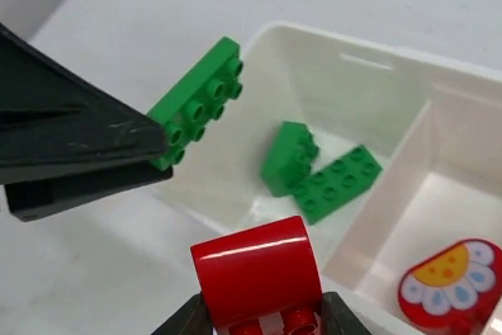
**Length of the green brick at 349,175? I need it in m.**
about 0.061 m

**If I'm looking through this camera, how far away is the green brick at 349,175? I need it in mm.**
about 348 mm

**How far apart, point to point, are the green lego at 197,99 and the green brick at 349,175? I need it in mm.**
about 153 mm

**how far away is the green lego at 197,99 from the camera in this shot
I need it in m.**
about 0.222 m

